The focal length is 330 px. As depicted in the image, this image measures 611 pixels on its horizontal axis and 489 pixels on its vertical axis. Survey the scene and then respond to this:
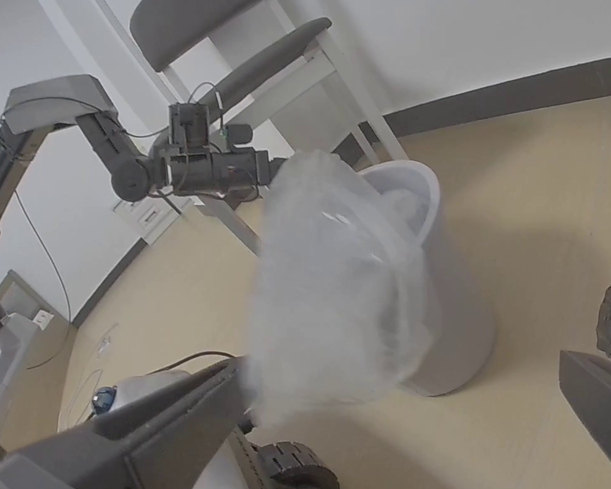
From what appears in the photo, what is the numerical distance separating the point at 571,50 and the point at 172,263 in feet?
6.604

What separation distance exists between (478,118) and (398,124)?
0.291 m

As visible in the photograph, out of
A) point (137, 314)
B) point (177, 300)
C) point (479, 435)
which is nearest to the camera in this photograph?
point (479, 435)

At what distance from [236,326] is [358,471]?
55.6 centimetres

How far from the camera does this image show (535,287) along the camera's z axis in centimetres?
37.7

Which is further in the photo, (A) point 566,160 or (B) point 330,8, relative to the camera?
(B) point 330,8

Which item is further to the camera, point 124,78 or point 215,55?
point 124,78

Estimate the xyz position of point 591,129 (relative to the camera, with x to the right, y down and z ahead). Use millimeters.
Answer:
(559, -221, 452)

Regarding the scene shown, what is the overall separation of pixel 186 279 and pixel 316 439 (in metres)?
1.153

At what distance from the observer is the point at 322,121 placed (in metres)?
1.045

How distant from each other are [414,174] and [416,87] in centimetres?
65.0

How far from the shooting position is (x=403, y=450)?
0.367 m

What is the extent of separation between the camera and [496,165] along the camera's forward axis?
0.601 meters

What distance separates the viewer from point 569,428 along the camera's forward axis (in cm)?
24.4

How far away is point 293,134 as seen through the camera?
3.297 ft

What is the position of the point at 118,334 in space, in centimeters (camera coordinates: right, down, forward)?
(-100.5, 48.3, 169.6)

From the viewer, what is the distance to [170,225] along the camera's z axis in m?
3.031

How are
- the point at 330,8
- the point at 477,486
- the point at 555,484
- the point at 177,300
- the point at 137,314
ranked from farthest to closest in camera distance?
the point at 137,314
the point at 177,300
the point at 330,8
the point at 477,486
the point at 555,484

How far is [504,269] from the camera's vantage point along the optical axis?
0.437 meters

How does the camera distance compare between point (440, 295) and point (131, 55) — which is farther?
point (131, 55)

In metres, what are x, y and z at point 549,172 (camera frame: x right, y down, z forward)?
(0.445, -0.125, 0.477)

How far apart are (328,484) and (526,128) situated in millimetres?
779

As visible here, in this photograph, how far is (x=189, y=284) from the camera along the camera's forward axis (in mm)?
1407
